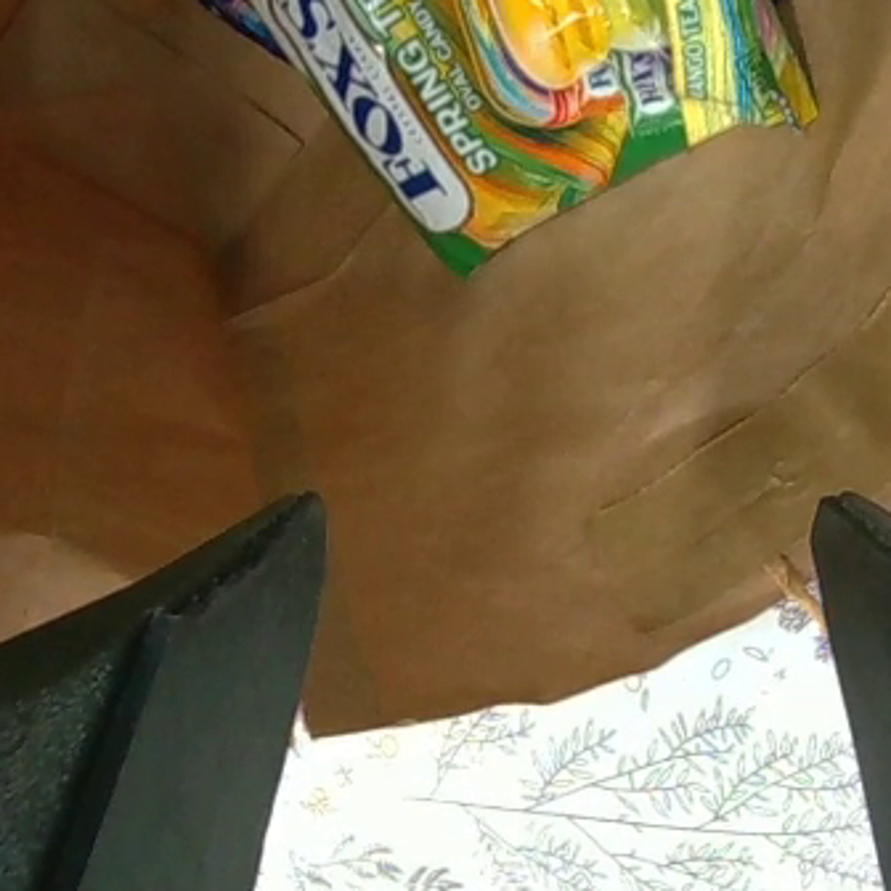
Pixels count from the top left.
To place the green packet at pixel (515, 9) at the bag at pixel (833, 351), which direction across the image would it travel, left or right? right
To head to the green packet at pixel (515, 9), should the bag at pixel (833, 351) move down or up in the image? up
